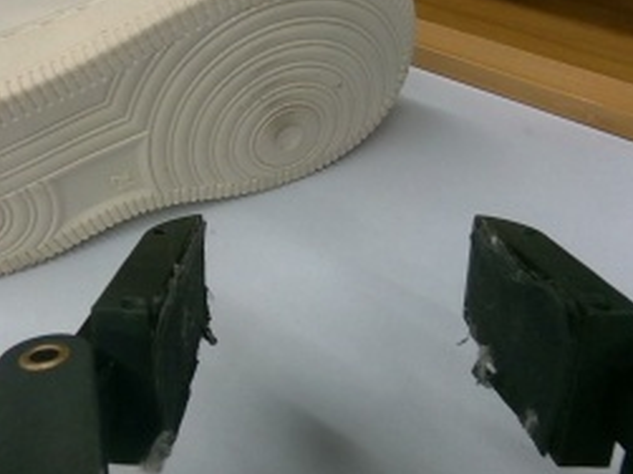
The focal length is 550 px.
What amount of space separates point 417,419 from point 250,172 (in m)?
0.087

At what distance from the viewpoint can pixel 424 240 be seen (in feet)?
0.560

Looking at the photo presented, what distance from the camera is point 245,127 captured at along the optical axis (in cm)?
15.8

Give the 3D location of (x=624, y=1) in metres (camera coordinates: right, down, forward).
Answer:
(0.141, -0.109, 0.254)

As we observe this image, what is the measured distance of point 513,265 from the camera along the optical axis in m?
0.084

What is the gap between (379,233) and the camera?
0.172 meters

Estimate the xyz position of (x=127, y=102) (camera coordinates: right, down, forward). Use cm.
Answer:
(-4.8, -3.4, 13.5)

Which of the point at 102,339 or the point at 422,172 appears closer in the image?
the point at 102,339

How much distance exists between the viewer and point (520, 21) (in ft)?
0.795

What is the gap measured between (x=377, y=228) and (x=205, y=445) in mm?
82

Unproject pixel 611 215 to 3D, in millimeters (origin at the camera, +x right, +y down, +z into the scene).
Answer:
(94, -7, 179)

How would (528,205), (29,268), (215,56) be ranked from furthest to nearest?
(528,205), (29,268), (215,56)

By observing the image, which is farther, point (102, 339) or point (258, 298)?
point (258, 298)

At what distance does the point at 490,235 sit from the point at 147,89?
9.1 cm

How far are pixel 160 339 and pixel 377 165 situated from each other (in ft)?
0.439

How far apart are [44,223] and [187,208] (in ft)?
0.145

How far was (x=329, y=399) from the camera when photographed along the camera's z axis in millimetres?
139

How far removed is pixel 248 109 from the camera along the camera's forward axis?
6.05 inches

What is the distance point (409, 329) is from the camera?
152 millimetres

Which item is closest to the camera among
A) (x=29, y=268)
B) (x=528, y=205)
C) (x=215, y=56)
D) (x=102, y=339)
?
(x=102, y=339)

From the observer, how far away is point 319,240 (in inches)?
6.68
